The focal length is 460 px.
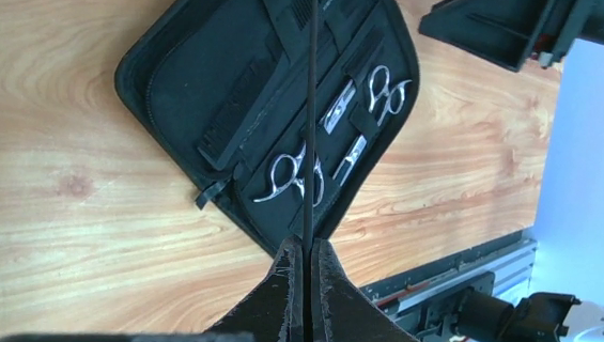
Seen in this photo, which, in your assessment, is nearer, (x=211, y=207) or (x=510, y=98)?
(x=211, y=207)

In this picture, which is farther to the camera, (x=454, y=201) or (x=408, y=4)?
(x=454, y=201)

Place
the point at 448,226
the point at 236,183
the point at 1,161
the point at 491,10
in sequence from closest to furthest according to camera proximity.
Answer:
the point at 1,161, the point at 236,183, the point at 491,10, the point at 448,226

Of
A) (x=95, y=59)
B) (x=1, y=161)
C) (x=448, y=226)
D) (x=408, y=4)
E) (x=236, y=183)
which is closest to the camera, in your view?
(x=1, y=161)

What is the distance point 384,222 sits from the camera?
17.77 inches

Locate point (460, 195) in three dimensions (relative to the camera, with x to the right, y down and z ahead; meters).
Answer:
(0.195, 0.030, 0.564)

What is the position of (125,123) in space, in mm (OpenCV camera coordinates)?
(-95, -25, 252)

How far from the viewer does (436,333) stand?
0.563 m

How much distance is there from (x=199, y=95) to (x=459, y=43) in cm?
19.6

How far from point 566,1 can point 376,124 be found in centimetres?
16.0

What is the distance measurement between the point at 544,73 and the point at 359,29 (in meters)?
0.463

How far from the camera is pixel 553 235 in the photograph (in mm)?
805

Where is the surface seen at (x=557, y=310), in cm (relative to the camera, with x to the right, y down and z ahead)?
(29.6, 16.2, 51.8)

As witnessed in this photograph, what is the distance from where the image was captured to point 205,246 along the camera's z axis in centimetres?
30.4

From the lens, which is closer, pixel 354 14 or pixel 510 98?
pixel 354 14

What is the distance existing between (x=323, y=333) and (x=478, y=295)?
58.8 centimetres

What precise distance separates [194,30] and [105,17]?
45 mm

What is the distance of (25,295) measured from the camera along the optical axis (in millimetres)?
230

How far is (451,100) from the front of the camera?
1.648ft

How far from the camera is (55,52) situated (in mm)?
223

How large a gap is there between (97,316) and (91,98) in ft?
0.398

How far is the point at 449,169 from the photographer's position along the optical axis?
52.9cm

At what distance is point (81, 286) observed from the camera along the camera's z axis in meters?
0.250
